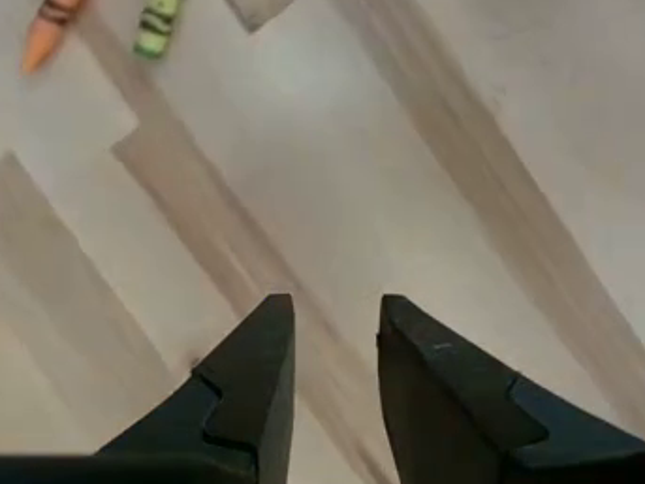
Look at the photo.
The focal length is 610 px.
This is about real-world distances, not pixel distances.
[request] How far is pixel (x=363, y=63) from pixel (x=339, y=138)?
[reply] Roughly 2 centimetres in a straight line.
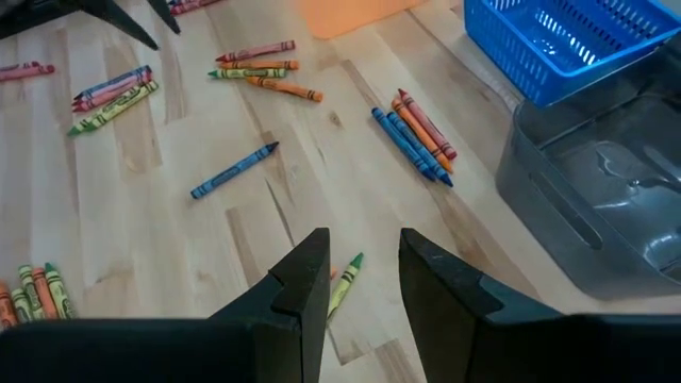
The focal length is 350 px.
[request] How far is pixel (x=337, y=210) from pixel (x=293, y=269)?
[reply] Roughly 22 centimetres in a straight line.
